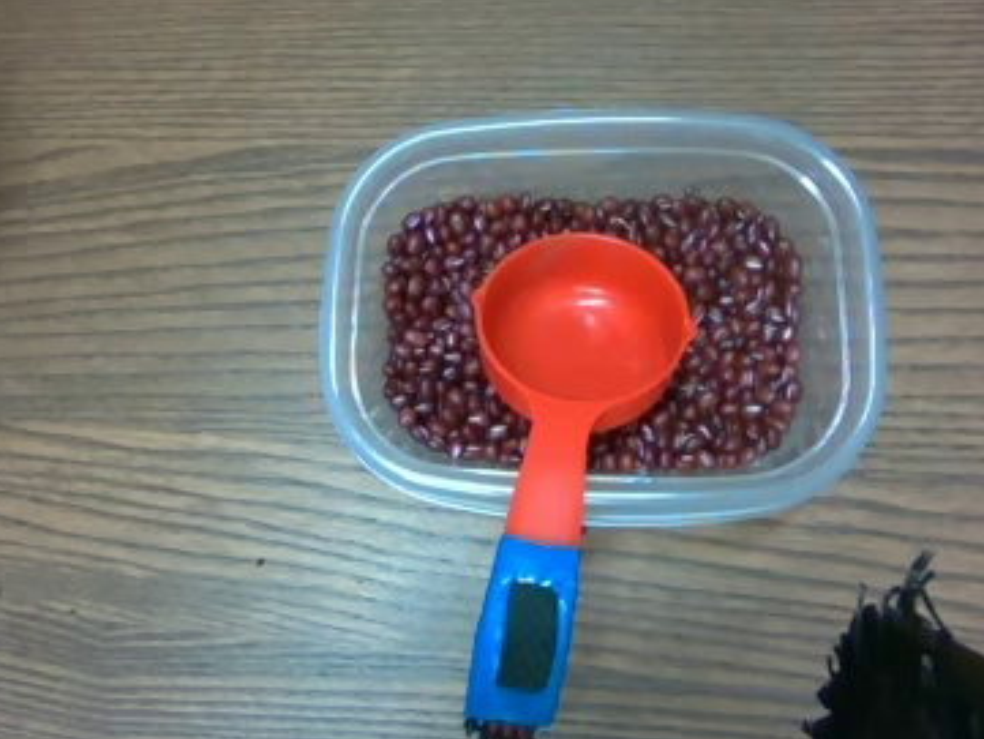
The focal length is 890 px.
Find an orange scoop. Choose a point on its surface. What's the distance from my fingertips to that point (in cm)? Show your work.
Where the fingertips would meet: at (410, 648), depth ≈ 9.5 cm
Orange scoop: at (587, 325), depth ≈ 29.5 cm
Ahead = object depth - fingertip depth = 29.5 - 9.5 = 20.0 cm
Right of the fingertips ≈ 5.8 cm
Down from the fingertips ≈ -3.4 cm
Straight-line distance = sqrt(ahead^2 + right^2 + down^2) = sqrt(20.0^2 + 5.8^2 + (-3.4)^2) = 21.1 cm
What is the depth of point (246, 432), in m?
0.34
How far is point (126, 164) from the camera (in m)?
0.38
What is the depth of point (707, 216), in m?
0.29
